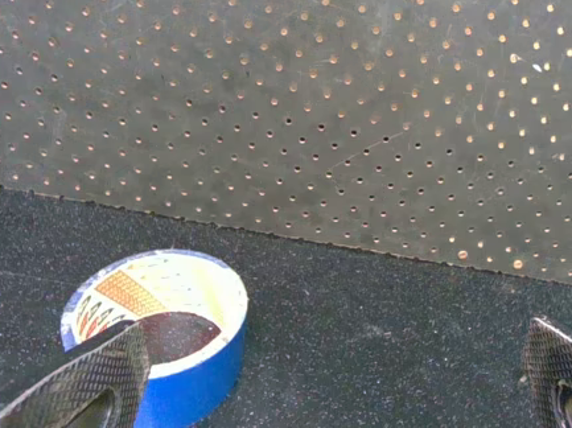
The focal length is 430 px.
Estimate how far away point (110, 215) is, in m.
0.353
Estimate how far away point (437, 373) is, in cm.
27.4
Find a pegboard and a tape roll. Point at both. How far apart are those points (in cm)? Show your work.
Pegboard: pixel (469, 110), depth ≈ 32.8 cm
Tape roll: pixel (173, 289), depth ≈ 25.8 cm
Difference across the image ≈ 23.2 cm
Depth difference = 32.8 − 25.8 = 7.0 cm
Distance = √(difference across the image² + depth difference²) = √(23.2² + 7.0²) = 24.2 cm
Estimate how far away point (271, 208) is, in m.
0.376
